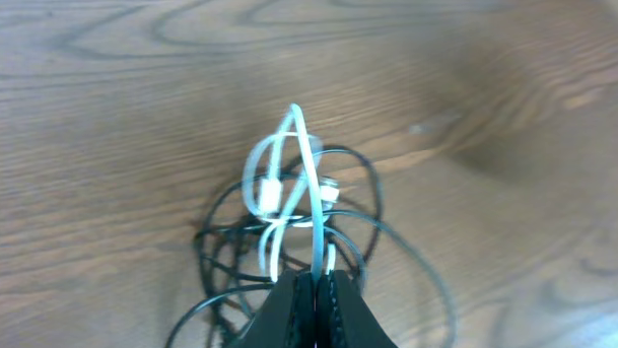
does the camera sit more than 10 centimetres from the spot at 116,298 yep
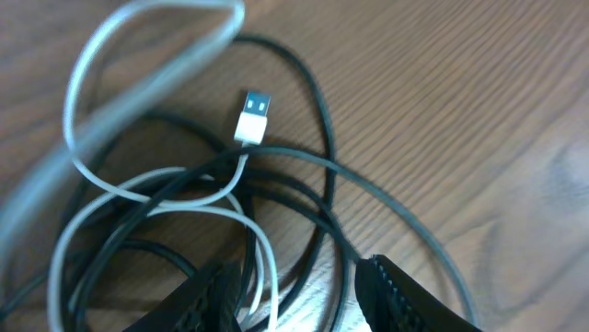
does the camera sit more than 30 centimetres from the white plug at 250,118 nope
